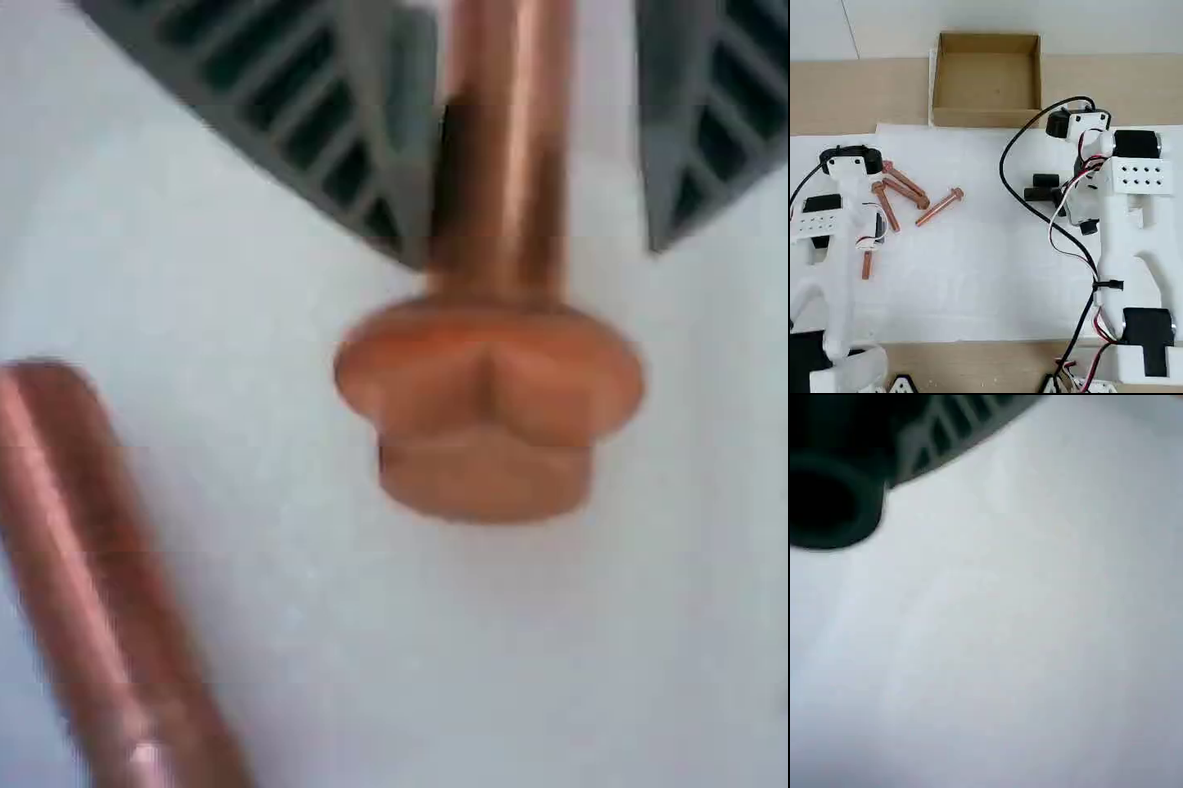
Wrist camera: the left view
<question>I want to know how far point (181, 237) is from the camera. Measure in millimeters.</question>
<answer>Approximately 119 millimeters.</answer>
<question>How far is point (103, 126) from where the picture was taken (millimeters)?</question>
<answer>Its depth is about 112 millimeters.</answer>
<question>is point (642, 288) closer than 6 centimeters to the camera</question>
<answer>no</answer>
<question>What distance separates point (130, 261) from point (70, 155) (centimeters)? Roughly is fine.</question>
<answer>Looks like 2 centimeters.</answer>
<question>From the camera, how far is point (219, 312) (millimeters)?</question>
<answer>It's 125 millimeters away.</answer>
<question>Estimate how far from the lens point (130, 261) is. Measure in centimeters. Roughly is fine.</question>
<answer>It's about 12 centimeters away.</answer>
